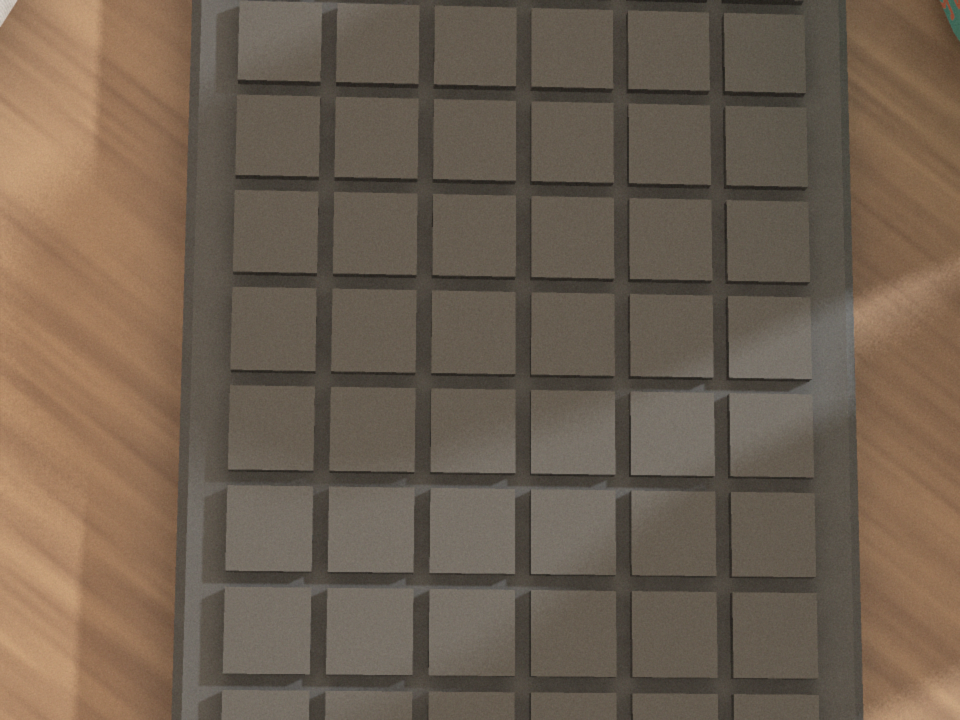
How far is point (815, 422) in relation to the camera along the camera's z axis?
1.501ft

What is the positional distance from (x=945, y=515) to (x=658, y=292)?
0.073 metres

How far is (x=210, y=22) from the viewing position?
0.465m

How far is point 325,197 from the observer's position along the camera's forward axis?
460mm

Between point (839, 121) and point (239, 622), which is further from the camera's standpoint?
point (839, 121)

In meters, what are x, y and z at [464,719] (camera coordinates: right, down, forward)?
(-0.003, 0.066, 0.440)

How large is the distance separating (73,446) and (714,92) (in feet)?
0.470

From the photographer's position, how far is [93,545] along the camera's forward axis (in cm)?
45.9

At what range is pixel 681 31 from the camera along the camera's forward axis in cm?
46.7

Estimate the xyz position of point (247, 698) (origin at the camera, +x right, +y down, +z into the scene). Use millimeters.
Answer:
(-43, 62, 438)

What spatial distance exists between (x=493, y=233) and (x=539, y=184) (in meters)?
0.014

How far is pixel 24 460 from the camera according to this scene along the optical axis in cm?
46.1

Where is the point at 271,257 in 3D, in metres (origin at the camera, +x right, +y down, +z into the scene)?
(-0.040, -0.020, 0.454)

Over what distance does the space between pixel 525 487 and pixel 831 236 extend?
78mm

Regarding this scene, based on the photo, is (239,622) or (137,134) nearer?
(239,622)

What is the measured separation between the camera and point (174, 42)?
47.8 cm

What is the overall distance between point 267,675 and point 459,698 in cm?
3.6

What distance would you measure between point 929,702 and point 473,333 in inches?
4.51

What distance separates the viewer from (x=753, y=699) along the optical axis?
0.444 metres

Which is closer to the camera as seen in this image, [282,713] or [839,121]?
[282,713]

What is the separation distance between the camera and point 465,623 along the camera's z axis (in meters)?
0.443
